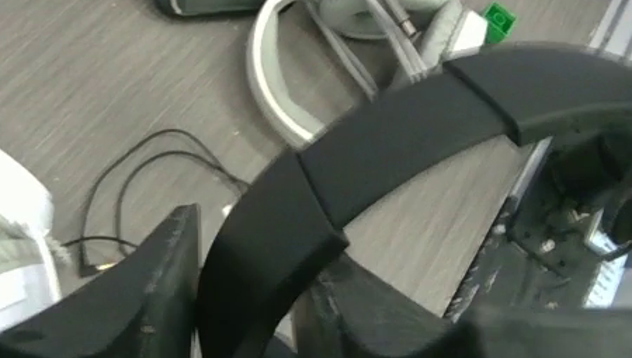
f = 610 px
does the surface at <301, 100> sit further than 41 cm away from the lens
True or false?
True
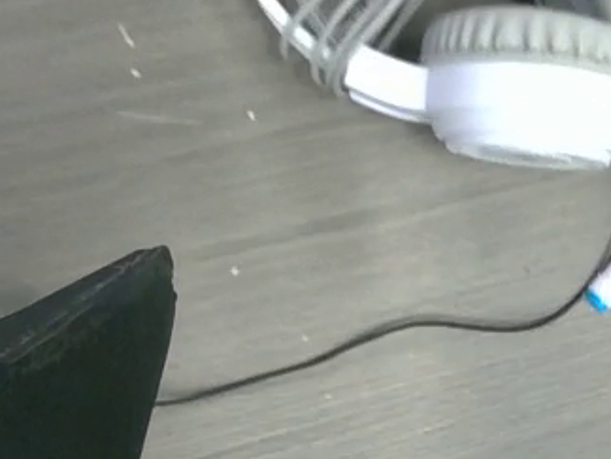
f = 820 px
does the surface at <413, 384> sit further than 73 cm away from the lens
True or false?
False
